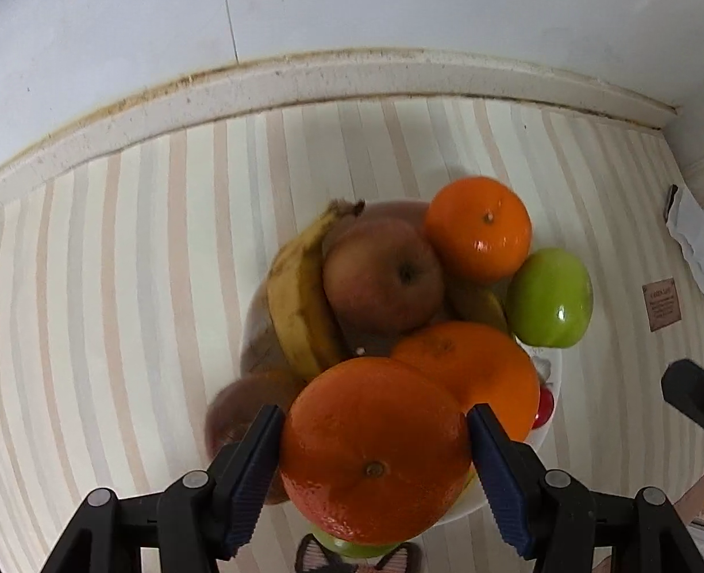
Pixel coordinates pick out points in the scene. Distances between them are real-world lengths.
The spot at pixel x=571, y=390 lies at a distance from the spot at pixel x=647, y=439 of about 137 mm.
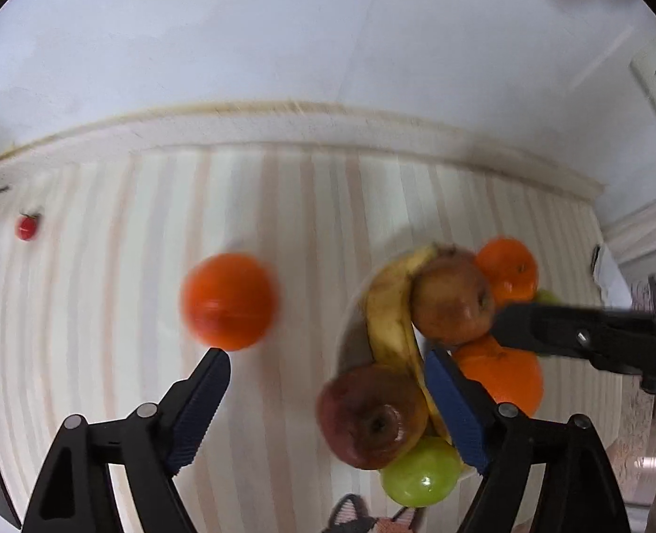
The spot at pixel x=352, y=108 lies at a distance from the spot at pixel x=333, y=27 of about 93 mm.
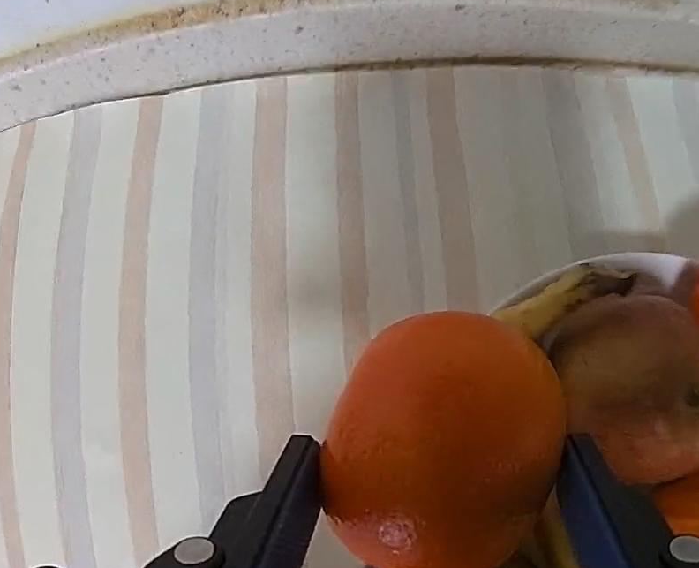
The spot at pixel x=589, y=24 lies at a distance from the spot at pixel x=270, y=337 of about 208 mm.
